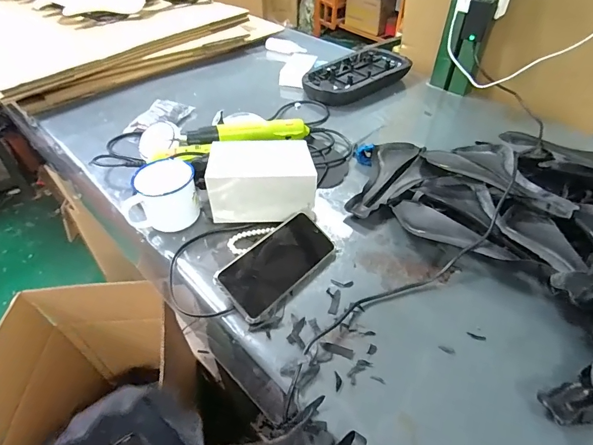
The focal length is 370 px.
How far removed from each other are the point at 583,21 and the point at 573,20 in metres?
0.018

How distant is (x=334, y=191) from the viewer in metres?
0.642

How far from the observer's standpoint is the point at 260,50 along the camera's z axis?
1107mm

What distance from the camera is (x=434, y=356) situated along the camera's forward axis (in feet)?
1.412

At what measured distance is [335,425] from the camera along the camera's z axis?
37.5 centimetres

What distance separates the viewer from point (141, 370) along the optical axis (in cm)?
113.6

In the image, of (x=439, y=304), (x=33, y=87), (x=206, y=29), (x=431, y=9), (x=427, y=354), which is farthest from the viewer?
(x=206, y=29)

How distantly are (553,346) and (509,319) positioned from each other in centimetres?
5.3

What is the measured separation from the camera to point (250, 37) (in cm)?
109.2

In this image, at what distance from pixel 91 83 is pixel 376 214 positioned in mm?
748

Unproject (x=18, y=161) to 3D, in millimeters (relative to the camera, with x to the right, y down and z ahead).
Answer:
(-1362, -300, 1810)

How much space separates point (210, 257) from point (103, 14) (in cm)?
96.7

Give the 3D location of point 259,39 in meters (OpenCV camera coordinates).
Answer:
(-0.110, -0.549, 1.110)

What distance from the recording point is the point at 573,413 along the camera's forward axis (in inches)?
14.12

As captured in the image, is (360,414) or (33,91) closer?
(360,414)

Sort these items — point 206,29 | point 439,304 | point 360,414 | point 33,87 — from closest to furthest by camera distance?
point 360,414, point 439,304, point 33,87, point 206,29

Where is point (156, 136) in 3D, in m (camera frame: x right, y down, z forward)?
(-0.257, -0.157, 0.679)

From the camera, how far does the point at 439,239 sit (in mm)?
518

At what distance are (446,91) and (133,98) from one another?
76.5cm

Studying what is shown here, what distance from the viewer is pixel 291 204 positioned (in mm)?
559

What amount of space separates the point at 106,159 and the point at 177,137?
129 mm

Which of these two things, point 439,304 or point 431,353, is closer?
point 431,353

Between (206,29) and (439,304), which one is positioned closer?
(439,304)
